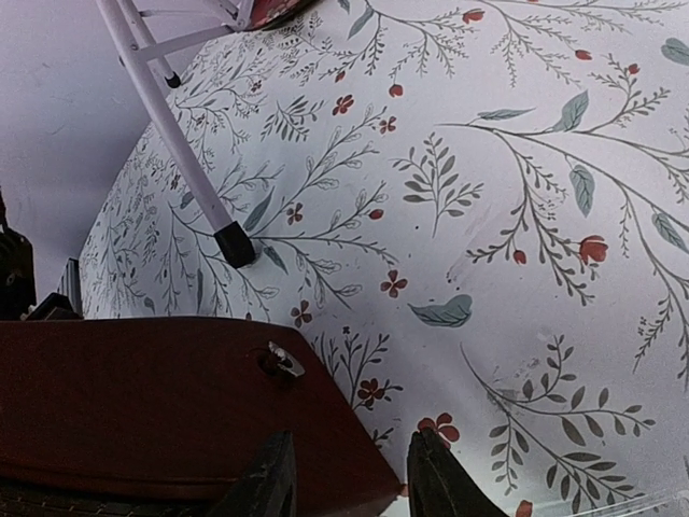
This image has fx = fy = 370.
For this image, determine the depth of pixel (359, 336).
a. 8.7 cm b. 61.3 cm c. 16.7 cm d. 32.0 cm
c
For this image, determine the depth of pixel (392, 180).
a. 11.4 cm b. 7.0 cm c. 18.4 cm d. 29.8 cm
c
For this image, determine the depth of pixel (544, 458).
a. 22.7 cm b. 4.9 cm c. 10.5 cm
c
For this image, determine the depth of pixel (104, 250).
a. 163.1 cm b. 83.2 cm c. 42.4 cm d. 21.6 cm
c
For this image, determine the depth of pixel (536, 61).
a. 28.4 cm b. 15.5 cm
b
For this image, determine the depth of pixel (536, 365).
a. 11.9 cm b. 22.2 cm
a
